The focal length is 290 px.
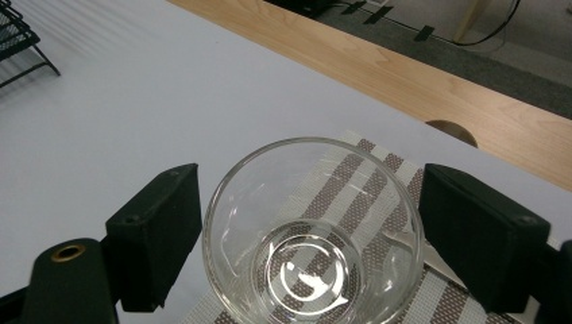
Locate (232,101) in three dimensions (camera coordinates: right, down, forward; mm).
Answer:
(-45, -51, 253)

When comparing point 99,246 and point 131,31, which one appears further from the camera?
point 131,31

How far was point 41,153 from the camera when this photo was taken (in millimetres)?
232

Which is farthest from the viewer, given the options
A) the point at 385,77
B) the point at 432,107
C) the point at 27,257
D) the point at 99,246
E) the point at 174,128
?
the point at 385,77

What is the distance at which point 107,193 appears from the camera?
208 mm

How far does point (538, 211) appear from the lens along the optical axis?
18.6 centimetres

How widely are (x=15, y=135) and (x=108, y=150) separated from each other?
8.8 cm

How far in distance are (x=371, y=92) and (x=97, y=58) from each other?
0.907 feet

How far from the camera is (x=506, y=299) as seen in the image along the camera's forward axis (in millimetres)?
66

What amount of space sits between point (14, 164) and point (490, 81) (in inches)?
57.49

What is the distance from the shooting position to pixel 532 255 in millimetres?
63

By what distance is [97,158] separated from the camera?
22.6 centimetres

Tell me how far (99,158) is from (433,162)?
0.251 m

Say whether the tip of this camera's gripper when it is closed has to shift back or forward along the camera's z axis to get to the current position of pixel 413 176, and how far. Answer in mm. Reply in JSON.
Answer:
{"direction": "forward", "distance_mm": 92}

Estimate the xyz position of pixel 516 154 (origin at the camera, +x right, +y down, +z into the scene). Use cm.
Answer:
(18.6, -0.6, 23.5)

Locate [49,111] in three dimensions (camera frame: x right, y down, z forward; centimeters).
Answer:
(-20.9, -4.5, 25.7)

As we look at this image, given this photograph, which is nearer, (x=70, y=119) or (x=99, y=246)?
(x=99, y=246)

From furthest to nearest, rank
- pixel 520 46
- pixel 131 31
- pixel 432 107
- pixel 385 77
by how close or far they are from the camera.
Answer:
pixel 520 46, pixel 131 31, pixel 385 77, pixel 432 107

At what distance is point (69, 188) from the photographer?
8.35 inches

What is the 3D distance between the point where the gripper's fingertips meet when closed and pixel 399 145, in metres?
0.134

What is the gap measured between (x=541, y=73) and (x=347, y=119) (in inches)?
56.10

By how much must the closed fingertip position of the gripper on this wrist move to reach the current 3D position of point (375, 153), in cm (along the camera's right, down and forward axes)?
(5.8, -1.3, 10.4)

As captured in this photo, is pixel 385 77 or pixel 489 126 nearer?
pixel 489 126

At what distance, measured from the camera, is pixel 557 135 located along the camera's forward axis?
243 millimetres

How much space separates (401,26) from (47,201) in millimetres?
1574

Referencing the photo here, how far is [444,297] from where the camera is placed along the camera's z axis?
0.531 ft

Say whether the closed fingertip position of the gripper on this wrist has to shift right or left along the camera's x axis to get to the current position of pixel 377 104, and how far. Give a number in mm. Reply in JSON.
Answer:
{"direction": "right", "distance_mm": 67}
